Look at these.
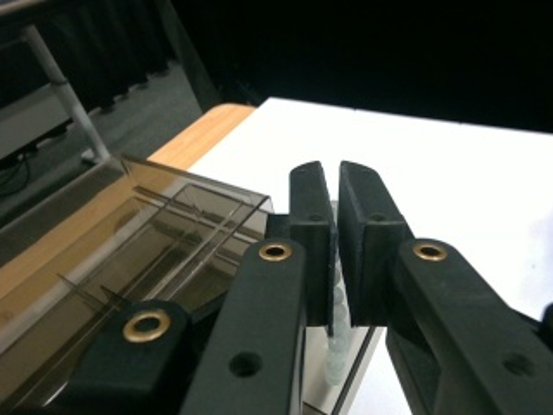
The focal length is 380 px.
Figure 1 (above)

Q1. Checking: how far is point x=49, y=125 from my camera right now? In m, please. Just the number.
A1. 1.68

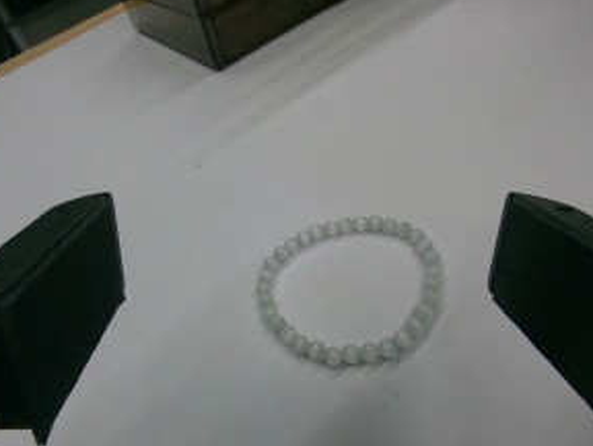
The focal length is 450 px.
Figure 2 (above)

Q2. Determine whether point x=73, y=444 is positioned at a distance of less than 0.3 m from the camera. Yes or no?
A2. Yes

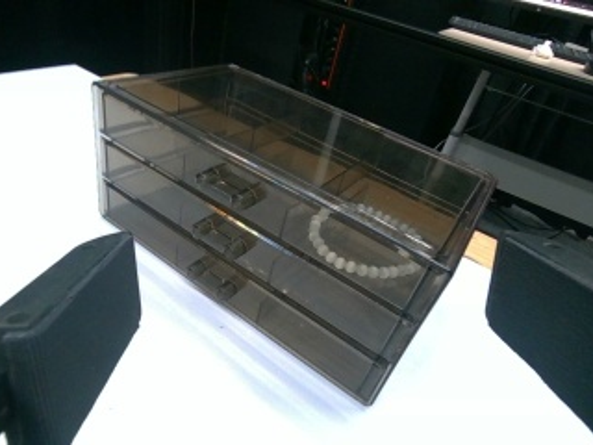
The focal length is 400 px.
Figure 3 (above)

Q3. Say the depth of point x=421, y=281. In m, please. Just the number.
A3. 0.18

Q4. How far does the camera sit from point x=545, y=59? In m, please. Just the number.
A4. 1.09

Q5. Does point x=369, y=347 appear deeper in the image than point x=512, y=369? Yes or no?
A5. No

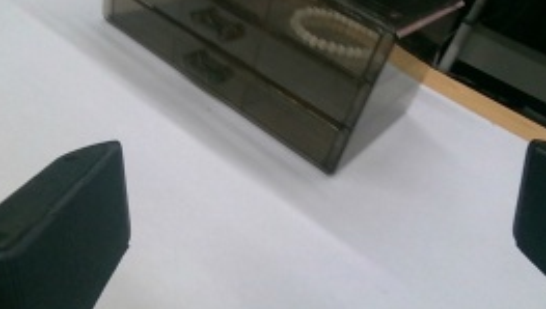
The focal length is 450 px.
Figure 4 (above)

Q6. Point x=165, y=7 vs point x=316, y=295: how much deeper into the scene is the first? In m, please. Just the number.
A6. 0.10

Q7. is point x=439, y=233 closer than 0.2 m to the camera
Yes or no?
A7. No

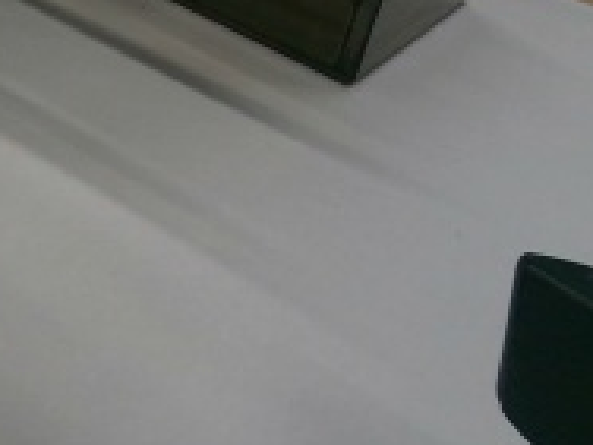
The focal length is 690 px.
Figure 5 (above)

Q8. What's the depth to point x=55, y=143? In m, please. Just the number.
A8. 0.21

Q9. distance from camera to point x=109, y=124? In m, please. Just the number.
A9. 0.22

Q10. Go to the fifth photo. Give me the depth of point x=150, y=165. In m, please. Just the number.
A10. 0.21

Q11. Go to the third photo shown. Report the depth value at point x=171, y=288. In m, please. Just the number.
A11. 0.26

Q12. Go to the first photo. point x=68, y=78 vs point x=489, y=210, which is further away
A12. point x=68, y=78

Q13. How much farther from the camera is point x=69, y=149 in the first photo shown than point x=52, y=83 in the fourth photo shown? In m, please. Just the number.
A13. 1.74

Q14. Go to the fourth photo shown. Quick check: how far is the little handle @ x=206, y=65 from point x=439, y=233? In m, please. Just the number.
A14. 0.19

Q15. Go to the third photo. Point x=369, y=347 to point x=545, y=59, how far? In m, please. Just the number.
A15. 1.19

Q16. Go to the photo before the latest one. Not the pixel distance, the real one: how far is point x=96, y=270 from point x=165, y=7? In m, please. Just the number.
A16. 0.28

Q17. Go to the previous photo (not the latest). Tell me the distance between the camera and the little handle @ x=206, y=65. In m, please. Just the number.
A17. 0.32

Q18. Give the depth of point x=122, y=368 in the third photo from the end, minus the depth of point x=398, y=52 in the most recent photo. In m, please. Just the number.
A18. -0.11

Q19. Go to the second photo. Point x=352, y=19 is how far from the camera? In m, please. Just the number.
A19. 0.31

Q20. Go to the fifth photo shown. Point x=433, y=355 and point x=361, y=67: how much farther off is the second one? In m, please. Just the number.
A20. 0.09

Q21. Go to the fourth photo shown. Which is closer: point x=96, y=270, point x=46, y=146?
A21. point x=96, y=270

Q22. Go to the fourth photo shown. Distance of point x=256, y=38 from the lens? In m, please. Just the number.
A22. 0.29

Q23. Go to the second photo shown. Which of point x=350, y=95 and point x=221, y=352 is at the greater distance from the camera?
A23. point x=350, y=95

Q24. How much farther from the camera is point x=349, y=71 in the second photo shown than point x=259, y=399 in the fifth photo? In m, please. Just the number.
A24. 0.11

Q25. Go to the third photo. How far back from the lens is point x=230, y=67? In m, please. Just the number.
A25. 0.34

